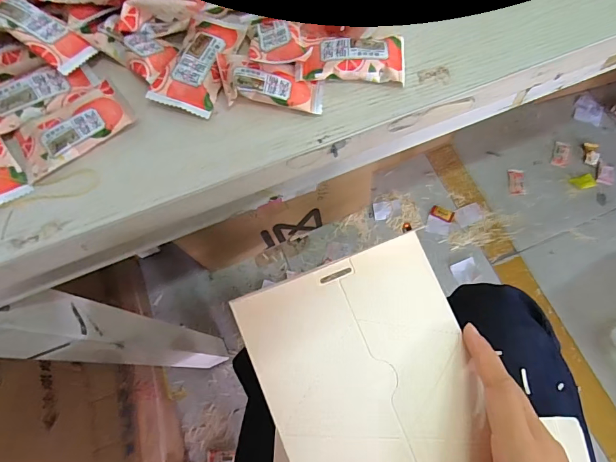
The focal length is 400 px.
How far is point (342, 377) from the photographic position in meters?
0.228

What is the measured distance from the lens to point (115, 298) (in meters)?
0.756

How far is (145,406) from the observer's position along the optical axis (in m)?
0.699

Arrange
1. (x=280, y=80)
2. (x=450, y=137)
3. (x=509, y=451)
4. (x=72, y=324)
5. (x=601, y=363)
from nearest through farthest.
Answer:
(x=509, y=451) < (x=280, y=80) < (x=72, y=324) < (x=601, y=363) < (x=450, y=137)

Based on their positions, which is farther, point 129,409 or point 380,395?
point 129,409

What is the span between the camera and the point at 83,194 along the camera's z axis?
0.252 meters

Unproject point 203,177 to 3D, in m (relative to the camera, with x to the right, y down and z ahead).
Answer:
(-0.063, -0.033, 0.250)

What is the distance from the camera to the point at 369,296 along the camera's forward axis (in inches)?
9.62

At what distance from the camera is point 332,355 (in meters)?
0.230

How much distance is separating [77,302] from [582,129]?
1220mm

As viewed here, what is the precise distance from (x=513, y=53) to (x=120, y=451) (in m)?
0.711

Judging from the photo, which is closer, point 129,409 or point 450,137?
point 129,409

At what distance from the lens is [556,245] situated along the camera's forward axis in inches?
36.27

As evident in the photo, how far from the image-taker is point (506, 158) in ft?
3.304

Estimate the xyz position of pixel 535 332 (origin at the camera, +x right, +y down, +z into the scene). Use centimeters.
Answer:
(23.4, 10.5, 39.1)

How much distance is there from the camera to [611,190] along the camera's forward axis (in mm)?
980

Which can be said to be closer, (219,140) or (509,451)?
(509,451)

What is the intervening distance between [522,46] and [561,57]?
0.029 meters

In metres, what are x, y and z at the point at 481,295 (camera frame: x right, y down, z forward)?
(0.196, 0.073, 0.433)

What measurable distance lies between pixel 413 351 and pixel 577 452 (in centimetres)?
21.2

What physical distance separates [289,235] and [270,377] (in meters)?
0.750

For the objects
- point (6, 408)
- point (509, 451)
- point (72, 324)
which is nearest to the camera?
point (509, 451)

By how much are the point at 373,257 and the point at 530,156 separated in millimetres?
952
